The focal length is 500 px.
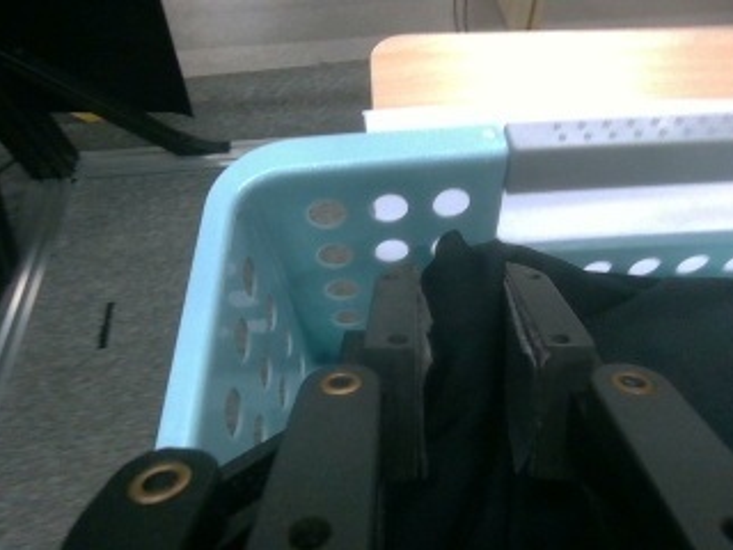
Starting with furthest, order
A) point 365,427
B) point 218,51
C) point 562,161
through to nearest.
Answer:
point 218,51 → point 562,161 → point 365,427

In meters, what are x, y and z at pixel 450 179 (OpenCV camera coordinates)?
(0.021, -0.023, 0.120)

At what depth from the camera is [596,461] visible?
0.211 feet

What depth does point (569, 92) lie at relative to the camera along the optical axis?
0.285 metres

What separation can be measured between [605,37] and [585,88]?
5.5 centimetres

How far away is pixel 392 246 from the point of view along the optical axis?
0.121 metres

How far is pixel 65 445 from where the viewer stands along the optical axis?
33.90 inches

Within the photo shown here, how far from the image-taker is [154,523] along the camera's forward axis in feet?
0.173

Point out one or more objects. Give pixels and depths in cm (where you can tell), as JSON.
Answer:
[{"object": "basket wall", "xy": [303, 173], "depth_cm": 11.5}, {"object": "black cloth", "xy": [702, 333]}]

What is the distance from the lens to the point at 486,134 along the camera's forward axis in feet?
0.383

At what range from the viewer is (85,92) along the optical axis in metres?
1.014

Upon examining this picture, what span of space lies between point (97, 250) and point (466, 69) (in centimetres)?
97.4

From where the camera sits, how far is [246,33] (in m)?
1.412

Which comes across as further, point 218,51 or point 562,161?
point 218,51

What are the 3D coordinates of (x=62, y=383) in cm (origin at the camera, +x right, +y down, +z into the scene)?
(-52.8, 19.1, 91.6)

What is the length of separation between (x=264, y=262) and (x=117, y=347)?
928mm

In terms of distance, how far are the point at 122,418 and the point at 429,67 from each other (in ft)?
2.682

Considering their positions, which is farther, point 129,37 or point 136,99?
point 136,99
